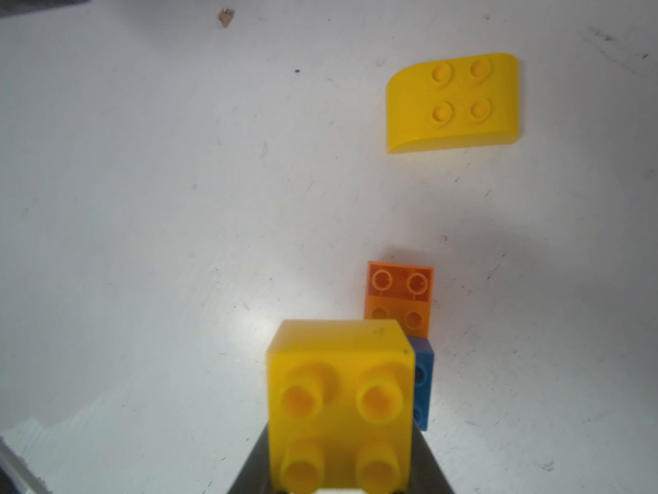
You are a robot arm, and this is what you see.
**Please tell me the depth of point (572,35) as seen from the camera.
A: 0.568 m
B: 0.135 m
C: 0.277 m**
B

**Q: distance between point (610,347) and point (572,35)?
A: 0.212 m
B: 0.137 m**
B

**distance from camera to point (610,347)?
A: 0.133 m
B: 0.233 m**
A

**Which is more close to camera, point (220,189) or point (564,272)?
A: point (220,189)
B: point (564,272)**
B

**Guess how far point (312,233) is from the lens.
A: 0.155 m
B: 0.241 m**
A

**Along the camera's optical axis, how much farther is point (167,75) than point (573,355)?
A: 0.071 m
B: 0.154 m
C: 0.033 m**
C

**How far apart, point to point, are point (564,272) and point (220,189)?
A: 0.184 m
B: 0.340 m**
A

**Next, the distance between point (573,355) and point (312,233).
A: 0.139 m
B: 0.281 m**
A

